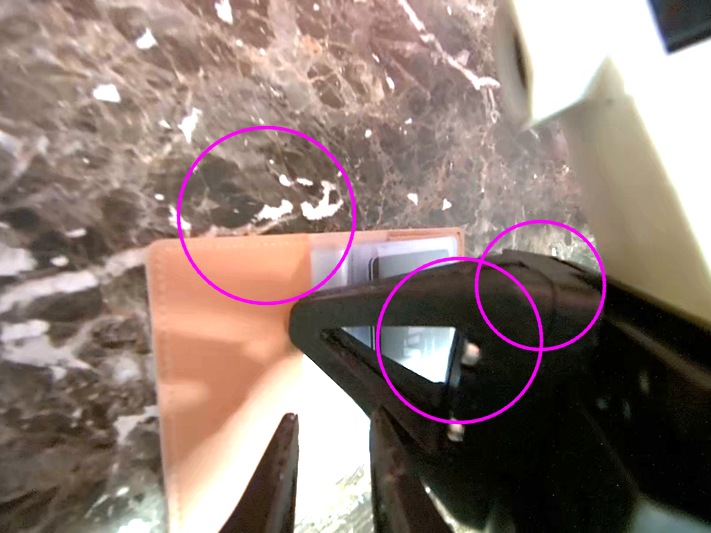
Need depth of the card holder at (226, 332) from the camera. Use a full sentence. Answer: The distance between the lens and the card holder at (226, 332) is 10.7 cm.
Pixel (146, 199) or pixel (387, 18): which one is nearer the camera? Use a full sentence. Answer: Looking at pixel (146, 199) and pixel (387, 18), what sits nearer the lens is pixel (146, 199).
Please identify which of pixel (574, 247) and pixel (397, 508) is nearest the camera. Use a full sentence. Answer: Depth-wise, of pixel (574, 247) and pixel (397, 508), the nearer is pixel (397, 508).
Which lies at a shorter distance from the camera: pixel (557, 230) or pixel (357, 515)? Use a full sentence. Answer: Between pixel (357, 515) and pixel (557, 230), the nearer to the camera turns out to be pixel (357, 515).
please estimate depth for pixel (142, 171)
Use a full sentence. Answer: Pixel (142, 171) sits 8.8 cm from the camera.
